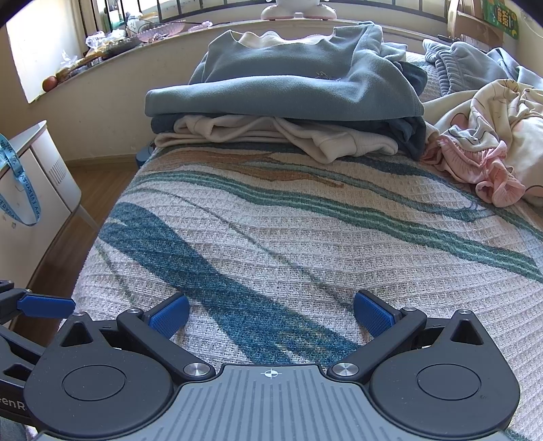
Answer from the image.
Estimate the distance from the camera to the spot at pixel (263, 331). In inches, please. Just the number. 5.2
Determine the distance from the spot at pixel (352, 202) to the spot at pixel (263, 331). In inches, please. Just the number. 4.6
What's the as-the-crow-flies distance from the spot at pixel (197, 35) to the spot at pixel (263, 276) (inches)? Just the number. 28.1
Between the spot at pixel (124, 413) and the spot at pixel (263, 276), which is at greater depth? spot at pixel (263, 276)
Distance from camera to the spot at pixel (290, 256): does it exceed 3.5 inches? yes
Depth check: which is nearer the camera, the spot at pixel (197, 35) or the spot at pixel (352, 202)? spot at pixel (352, 202)
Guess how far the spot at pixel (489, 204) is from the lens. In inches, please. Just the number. 7.1
